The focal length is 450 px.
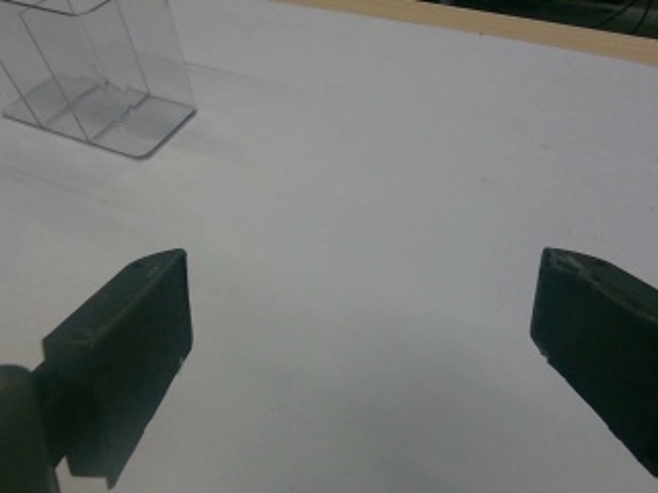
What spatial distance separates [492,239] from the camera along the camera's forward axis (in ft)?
0.740

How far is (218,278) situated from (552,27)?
384 millimetres

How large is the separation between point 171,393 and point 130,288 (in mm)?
118

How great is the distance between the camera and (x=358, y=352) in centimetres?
18.8

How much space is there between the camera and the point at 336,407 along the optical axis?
17.4 centimetres

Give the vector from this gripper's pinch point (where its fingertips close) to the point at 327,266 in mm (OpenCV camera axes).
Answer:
(-7, 3, 104)

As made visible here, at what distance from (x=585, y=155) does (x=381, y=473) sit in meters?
0.216

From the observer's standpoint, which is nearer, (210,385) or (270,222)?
(210,385)

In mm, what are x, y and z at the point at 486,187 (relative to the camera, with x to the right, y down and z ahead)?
(87, -32, 248)

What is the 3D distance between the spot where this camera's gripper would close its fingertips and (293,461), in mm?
89

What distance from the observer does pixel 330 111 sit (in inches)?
11.62

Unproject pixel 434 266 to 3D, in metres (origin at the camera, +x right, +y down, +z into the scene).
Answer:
(0.051, 0.009, 0.216)

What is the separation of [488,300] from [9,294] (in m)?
0.224

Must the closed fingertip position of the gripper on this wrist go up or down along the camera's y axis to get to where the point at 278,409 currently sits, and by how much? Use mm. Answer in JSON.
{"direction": "down", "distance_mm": 57}

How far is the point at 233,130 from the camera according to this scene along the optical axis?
285mm

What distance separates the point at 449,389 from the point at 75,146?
262mm

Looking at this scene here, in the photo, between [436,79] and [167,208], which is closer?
[167,208]

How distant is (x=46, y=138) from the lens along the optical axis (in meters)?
0.286

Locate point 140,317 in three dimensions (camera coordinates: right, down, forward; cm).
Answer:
(-3.1, 1.2, 7.4)

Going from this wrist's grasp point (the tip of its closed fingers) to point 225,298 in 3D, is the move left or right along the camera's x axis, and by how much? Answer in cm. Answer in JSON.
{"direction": "left", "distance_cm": 5.4}

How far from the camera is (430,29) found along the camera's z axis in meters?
0.363

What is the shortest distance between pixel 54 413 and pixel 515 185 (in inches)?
9.50

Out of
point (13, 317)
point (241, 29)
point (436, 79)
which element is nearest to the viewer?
point (13, 317)

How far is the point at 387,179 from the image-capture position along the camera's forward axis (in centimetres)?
25.4

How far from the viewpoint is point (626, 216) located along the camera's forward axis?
9.18 inches

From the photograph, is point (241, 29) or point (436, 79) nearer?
point (436, 79)

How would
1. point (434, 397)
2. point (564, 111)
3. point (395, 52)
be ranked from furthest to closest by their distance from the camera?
point (395, 52)
point (564, 111)
point (434, 397)
